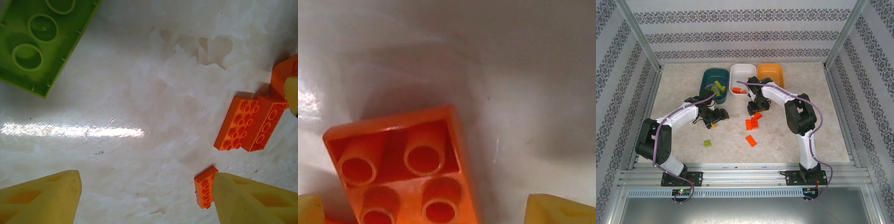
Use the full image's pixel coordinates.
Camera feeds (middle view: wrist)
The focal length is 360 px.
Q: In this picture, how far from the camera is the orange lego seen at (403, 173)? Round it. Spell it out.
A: nine centimetres
